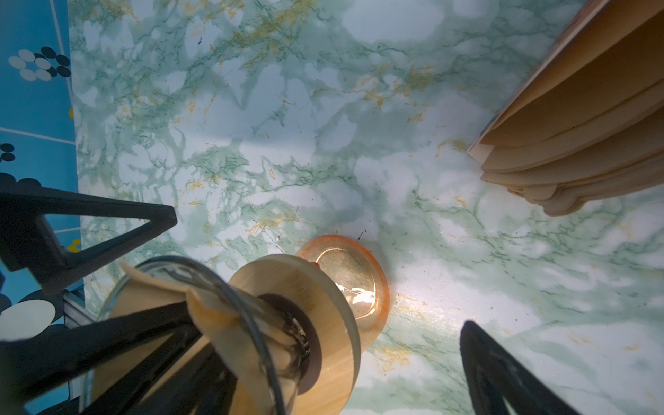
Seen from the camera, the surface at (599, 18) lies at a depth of 3.3 inches.
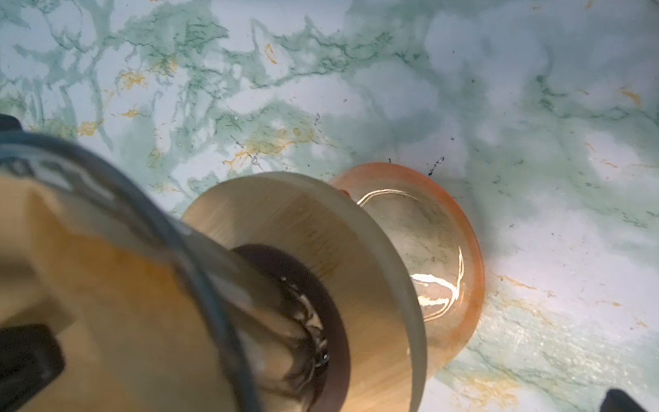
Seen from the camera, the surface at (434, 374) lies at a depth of 8.6 inches.
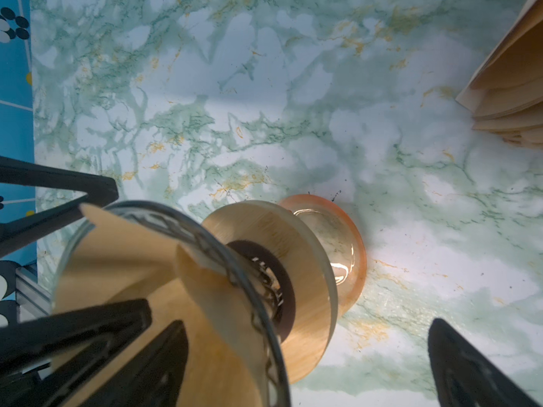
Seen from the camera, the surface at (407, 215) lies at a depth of 7.5 inches.
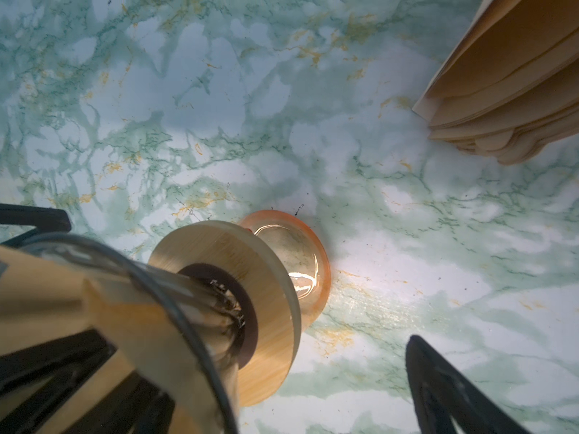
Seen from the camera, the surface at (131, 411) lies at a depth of 2.6 inches.
